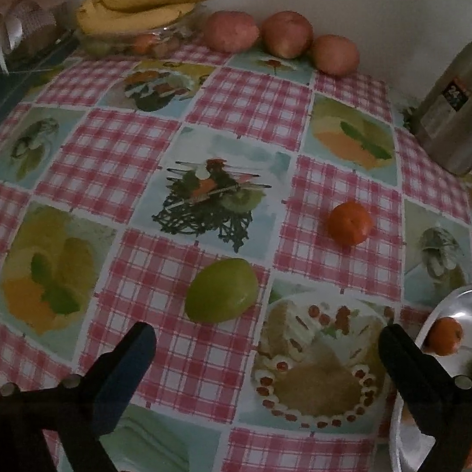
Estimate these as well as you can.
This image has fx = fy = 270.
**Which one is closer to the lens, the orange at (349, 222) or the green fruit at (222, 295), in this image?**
the green fruit

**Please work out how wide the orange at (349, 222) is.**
around 3.9 centimetres

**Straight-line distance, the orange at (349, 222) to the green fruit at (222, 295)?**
around 11.5 centimetres

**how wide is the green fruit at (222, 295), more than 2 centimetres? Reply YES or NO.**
YES

